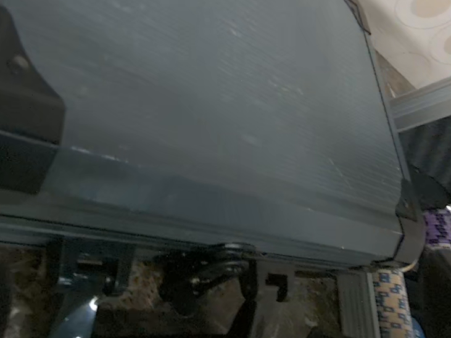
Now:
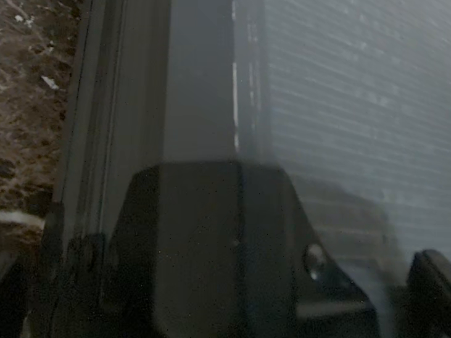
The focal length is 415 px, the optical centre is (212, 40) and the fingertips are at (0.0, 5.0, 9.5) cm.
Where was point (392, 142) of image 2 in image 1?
[126, 33]
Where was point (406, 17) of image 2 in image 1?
out of view
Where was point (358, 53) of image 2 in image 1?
out of view
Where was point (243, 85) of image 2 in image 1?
out of view
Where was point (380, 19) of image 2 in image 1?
out of view
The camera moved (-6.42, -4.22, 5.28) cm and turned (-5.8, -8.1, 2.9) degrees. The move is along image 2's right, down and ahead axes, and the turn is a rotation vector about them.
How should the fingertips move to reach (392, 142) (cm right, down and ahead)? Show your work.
Match in image 1: (126, 33)
Lens distortion: small
With the camera's turn undone = (126, 33) rotated by (5.8, 8.1, -2.9) degrees = (184, -6)
Shift in x = 184 − 392 = -208 px
Pixels from centre = 184 − 212 = -28 px
Depth = (focal length × move right − pixels from centre × move ahead) / shift = (415 × (-6.42) − (-28) × 5.28) / (-208) = (-2664.3 − (-147.84)) / (-208) = -2516.46 / (-208) = 12.1 cm
Right of the camera ≈ 5.3 cm
Down from the camera ≈ 2.8 cm
Offset = (right, down, depth) − fingertips = (5.3, 2.8, 12.1) − (0.0, 5.0, 9.5) = (5.3, -2.2, 2.6) cm
Between the fingers? no
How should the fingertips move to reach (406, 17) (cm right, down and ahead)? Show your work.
Match in image 1: out of view, so can't triangulate
Depth ≈ 14.7 cm
Right of the camera = (x − centre x) × depth / focal length = (406 − 212) × 14.7 / 415 = 6.9 cm
Down from the camera = (y − centre y) × depth / focal length = (17 − 40) × 14.7 / 415 = -0.8 cm
Offset = (right, down, depth) − fingertips = (6.9, -0.8, 14.7) − (0.0, 5.0, 9.5) = (6.9, -5.8, 5.2) cm
Between the fingers? no
